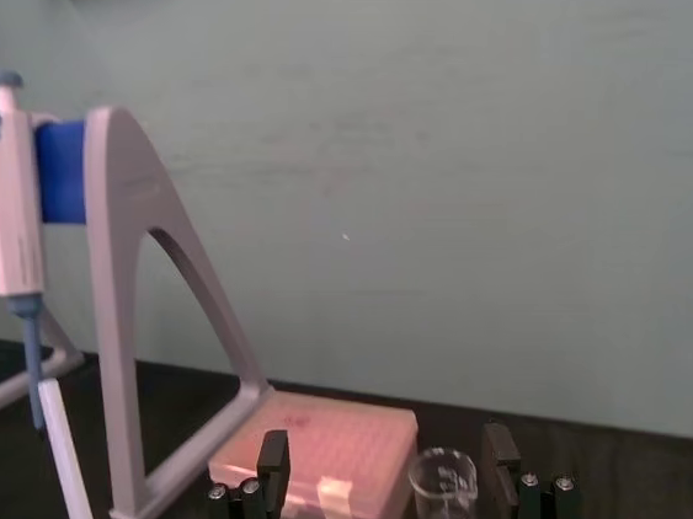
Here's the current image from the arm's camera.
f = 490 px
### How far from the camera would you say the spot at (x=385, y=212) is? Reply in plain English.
Relative to the camera, the spot at (x=385, y=212) sits at a depth of 66.4 cm.

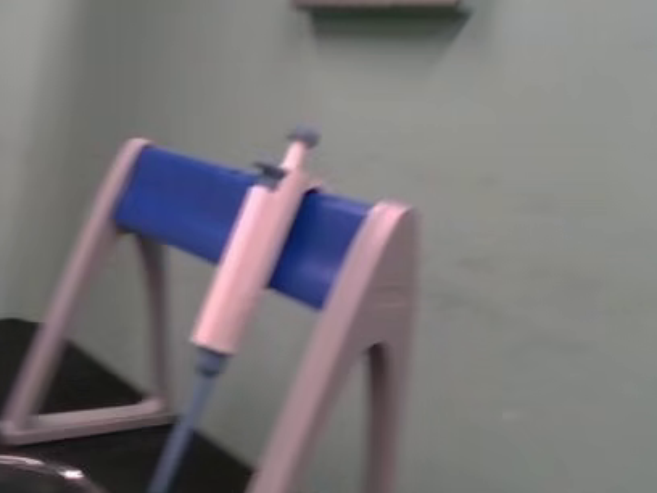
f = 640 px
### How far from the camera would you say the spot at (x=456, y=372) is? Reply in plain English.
Relative to the camera, the spot at (x=456, y=372) sits at a depth of 74.2 cm.

